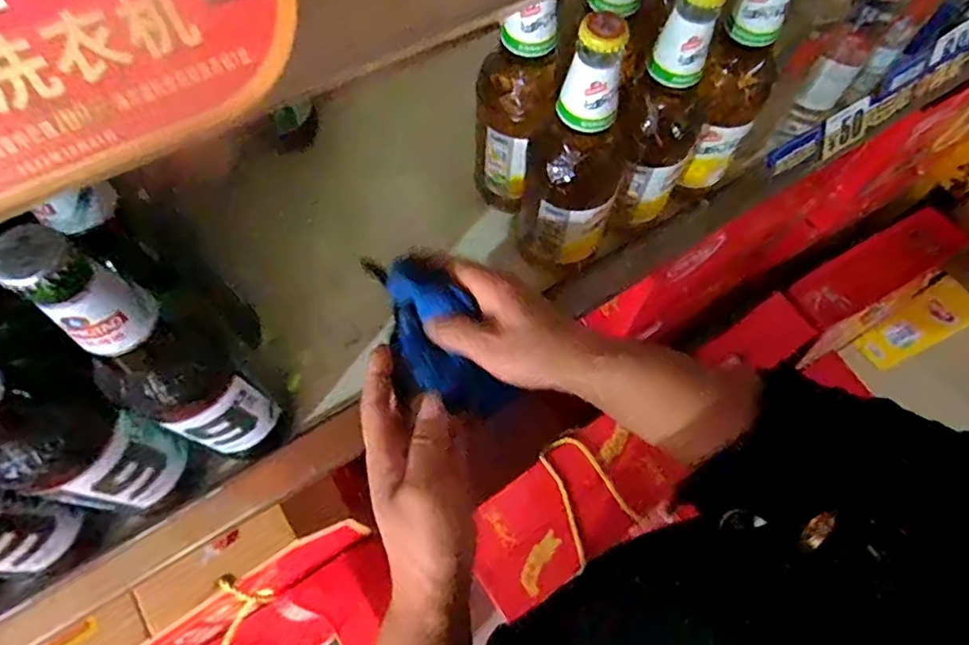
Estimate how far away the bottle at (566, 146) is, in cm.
43.4
